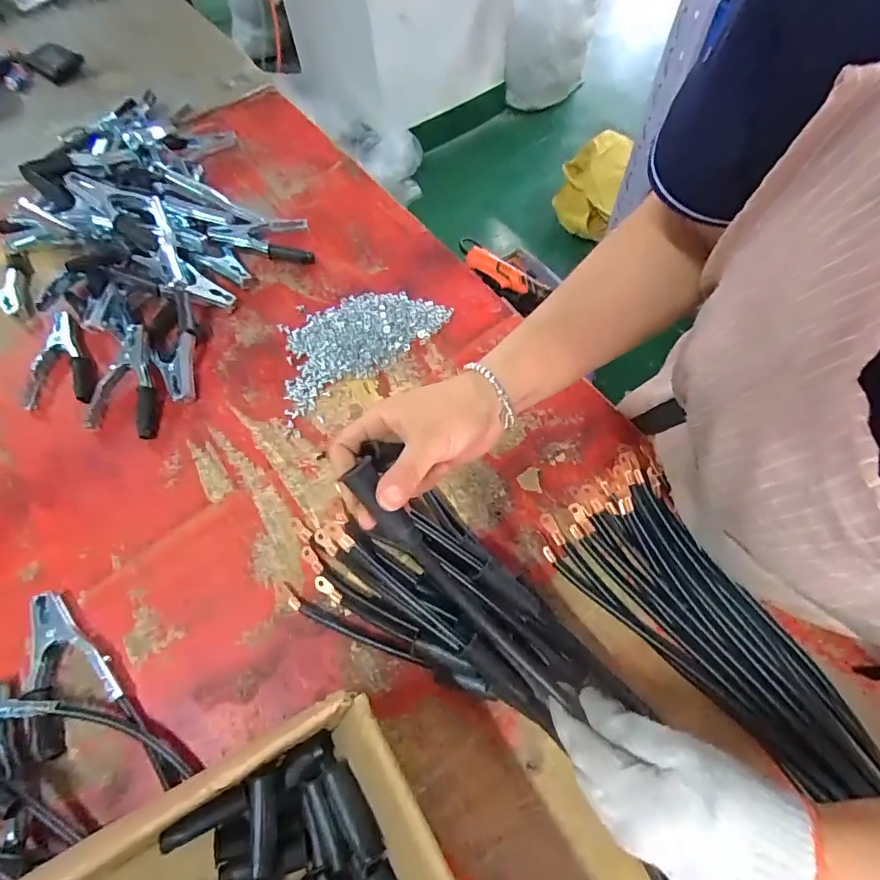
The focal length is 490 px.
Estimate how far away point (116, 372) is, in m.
0.578
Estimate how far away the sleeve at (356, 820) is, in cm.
37.0
